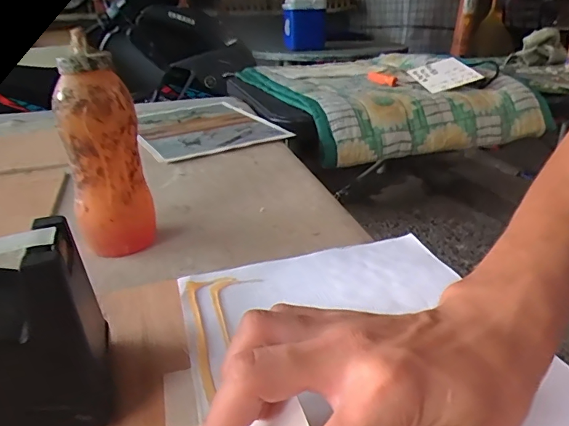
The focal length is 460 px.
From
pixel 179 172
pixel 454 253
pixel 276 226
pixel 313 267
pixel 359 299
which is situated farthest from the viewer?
pixel 454 253

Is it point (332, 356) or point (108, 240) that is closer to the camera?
point (332, 356)

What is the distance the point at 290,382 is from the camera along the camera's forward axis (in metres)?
0.172

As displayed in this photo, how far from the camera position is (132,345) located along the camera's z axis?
0.927 ft

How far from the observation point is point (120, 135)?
0.360 meters

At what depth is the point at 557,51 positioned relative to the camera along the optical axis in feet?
4.256

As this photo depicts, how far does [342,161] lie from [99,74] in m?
0.498

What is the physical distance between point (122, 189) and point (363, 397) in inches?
11.16

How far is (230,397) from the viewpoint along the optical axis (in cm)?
16.8

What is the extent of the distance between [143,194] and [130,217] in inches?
0.90

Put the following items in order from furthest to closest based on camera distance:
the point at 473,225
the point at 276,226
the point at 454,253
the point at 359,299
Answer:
1. the point at 473,225
2. the point at 454,253
3. the point at 276,226
4. the point at 359,299

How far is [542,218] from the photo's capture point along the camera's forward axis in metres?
0.251

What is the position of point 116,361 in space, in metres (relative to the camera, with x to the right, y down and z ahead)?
(-0.097, 0.085, 0.265)

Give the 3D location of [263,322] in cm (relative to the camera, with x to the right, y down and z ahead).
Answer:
(-0.9, 4.6, 19.2)

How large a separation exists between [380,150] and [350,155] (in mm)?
56

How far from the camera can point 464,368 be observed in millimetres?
173

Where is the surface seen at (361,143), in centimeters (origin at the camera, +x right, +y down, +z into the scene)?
(13.1, -11.9, 77.9)

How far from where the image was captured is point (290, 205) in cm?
47.8

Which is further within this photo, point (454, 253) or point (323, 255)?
point (454, 253)

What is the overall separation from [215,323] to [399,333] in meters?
0.153

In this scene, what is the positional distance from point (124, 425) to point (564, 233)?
24.4 centimetres

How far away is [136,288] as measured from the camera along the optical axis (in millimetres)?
343
